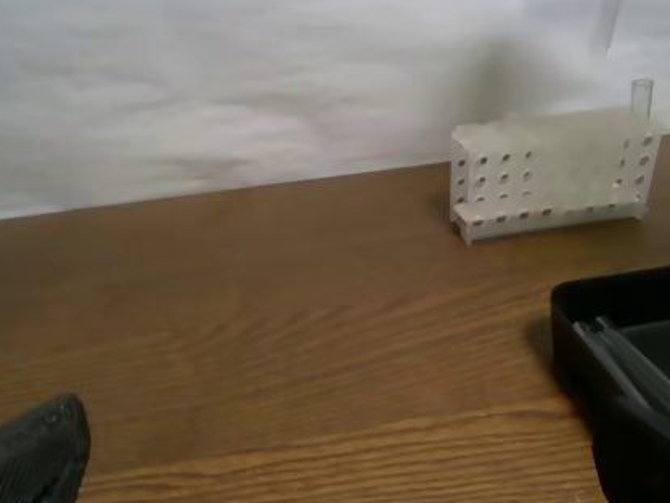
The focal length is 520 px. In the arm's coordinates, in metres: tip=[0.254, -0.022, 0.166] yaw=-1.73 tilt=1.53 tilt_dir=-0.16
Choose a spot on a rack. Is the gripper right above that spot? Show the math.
Rack: at (553, 175)
Spot straight below the gripper: below the image
Error right in the image: about 0.172 m
Error up in the image: about 0.372 m
Image right, in the arm's axes = (cos(yaw), sin(yaw)) = (cos(-1.73), sin(-1.73)) = (-0.159, -0.987)
Image up, in the arm's axes = (-sin(yaw), cos(yaw)) = (0.987, -0.159)
Move = error right * image right + error up * image up = 0.172 * (-0.159, -0.987) + 0.372 * (0.987, -0.159) = (0.340, -0.229) m
Target = tip + move = (0.254, -0.022) + (0.340, -0.229) = (0.594, -0.251) m
Length of the move = sqrt(0.340^2 + (-0.229)^2) = 0.410 m
Lined up (within 0.02 m)? 0.410 >= 0.02, so no
